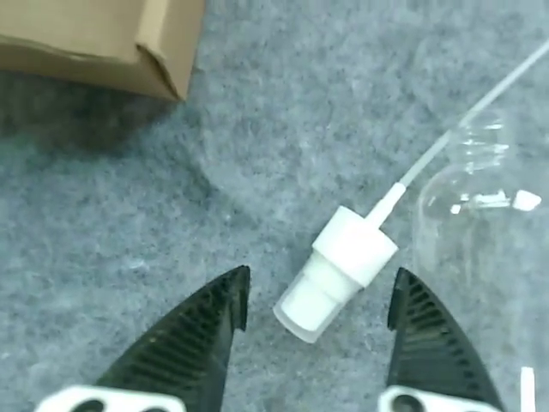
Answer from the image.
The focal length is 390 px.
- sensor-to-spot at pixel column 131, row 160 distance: 5.1 inches
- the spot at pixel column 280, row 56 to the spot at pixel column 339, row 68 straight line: 0.8 inches
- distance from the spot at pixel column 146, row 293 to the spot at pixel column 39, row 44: 3.1 inches
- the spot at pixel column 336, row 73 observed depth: 5.3 inches
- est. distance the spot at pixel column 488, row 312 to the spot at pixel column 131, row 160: 5.2 inches
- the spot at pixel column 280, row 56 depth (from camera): 5.3 inches
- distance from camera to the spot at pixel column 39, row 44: 3.8 inches
